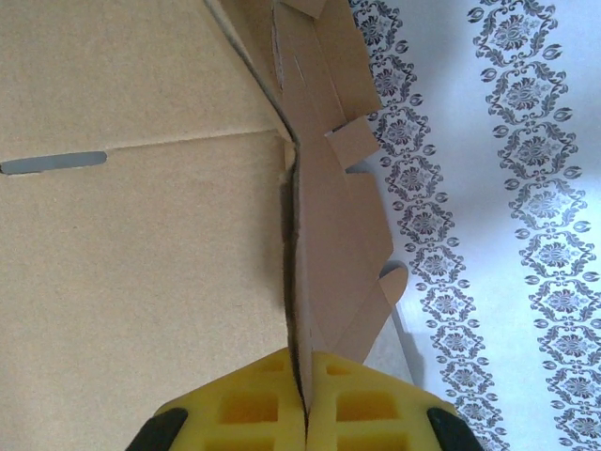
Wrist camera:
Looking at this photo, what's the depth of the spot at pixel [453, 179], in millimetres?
437

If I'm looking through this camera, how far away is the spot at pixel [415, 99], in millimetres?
425

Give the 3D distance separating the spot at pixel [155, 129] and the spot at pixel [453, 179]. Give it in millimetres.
402

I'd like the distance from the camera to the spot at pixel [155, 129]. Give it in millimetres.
102

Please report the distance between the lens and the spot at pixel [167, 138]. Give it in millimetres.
102

